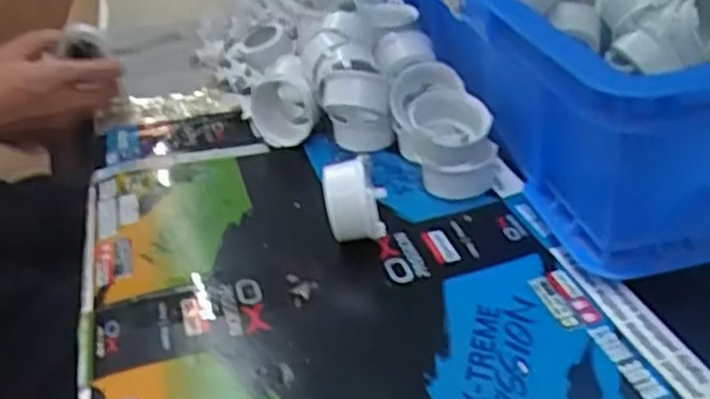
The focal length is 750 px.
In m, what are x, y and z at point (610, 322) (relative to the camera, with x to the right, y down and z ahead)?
(0.135, 0.065, 0.399)

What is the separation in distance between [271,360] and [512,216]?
7.37 inches

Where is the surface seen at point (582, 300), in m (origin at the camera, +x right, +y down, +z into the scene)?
(0.125, 0.055, 0.414)

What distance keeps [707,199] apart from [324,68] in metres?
0.285

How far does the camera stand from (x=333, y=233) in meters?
0.474

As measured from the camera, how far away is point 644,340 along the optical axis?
38.2 cm

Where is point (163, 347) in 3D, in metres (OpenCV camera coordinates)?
(-0.103, 0.080, 0.404)

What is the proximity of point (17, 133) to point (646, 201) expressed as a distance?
54.6 cm

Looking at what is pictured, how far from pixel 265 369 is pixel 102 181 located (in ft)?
0.869

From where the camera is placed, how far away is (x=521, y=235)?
46.8 centimetres

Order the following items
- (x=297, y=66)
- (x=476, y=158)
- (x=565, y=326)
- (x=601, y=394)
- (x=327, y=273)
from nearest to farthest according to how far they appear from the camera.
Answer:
(x=601, y=394) → (x=565, y=326) → (x=327, y=273) → (x=476, y=158) → (x=297, y=66)

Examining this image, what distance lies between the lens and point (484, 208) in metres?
0.502

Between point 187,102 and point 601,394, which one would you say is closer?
point 601,394

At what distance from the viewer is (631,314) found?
0.399 meters

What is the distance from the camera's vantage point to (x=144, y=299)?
1.448 feet

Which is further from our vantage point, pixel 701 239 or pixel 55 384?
pixel 55 384

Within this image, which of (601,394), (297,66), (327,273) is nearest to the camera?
(601,394)

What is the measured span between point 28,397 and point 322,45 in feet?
1.326

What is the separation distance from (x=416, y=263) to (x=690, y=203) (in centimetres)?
15.8

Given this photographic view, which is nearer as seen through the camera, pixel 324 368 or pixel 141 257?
pixel 324 368

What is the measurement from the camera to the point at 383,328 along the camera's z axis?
0.412 m

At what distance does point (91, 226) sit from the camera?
0.530 metres

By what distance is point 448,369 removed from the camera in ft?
1.255
